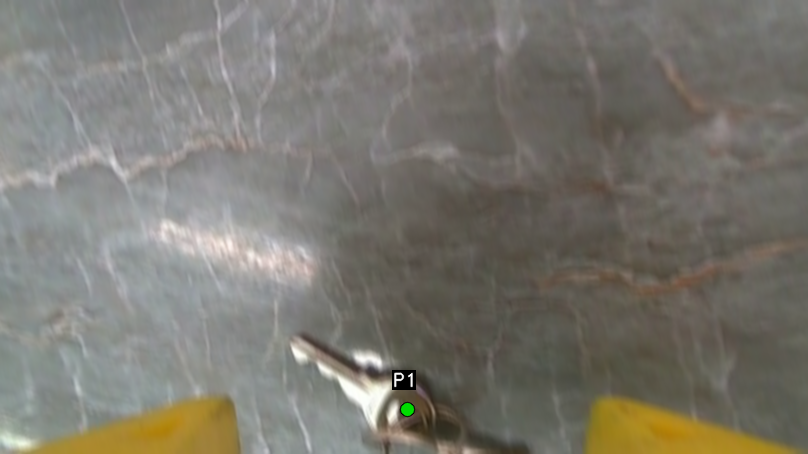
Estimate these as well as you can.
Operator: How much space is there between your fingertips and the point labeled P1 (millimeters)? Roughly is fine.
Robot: 21 millimeters
